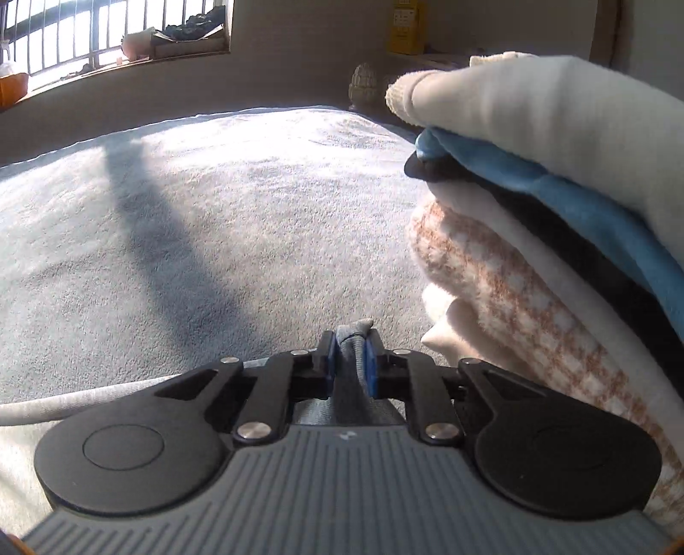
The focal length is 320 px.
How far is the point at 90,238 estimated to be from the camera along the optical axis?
258 millimetres

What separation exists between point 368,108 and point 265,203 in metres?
0.632

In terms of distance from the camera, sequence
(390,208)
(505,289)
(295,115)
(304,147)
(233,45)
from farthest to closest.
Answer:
(233,45), (295,115), (304,147), (390,208), (505,289)

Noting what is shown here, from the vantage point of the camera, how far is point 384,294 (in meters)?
0.245

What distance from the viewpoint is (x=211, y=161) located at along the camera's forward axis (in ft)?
1.340

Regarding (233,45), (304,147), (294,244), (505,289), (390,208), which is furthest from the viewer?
(233,45)

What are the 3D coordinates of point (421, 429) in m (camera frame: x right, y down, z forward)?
(0.015, 0.034, 0.060)

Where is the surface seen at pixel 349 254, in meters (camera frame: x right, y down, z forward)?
(0.000, -0.014, 0.279)

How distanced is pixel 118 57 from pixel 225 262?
2033 mm

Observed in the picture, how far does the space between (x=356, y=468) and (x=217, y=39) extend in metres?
1.664

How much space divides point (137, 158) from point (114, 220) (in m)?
0.204

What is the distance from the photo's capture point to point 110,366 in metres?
0.163

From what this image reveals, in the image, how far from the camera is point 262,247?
0.898 ft

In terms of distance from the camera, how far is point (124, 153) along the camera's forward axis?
0.440 m

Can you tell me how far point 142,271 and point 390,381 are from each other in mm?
240

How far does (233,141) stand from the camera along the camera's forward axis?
47.3 centimetres

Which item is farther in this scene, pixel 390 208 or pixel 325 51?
pixel 325 51

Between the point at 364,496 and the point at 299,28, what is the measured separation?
1561 mm

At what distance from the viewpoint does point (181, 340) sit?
19.1cm

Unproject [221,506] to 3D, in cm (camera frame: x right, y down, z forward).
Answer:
(-2.1, 3.9, 3.8)

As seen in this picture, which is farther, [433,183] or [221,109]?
[221,109]

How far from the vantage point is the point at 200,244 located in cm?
26.9
